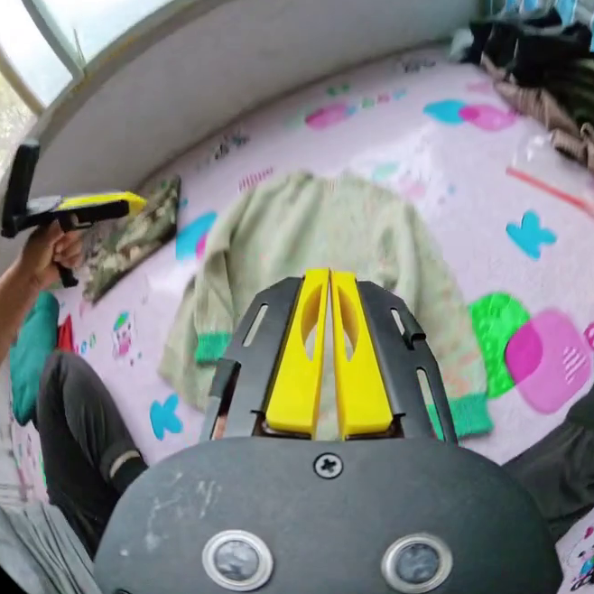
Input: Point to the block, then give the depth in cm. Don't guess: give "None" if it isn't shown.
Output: None
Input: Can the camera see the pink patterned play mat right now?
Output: yep
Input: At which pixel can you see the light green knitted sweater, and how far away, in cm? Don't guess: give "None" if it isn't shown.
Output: (319, 232), 49.8 cm
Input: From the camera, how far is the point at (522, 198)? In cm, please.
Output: 36.6
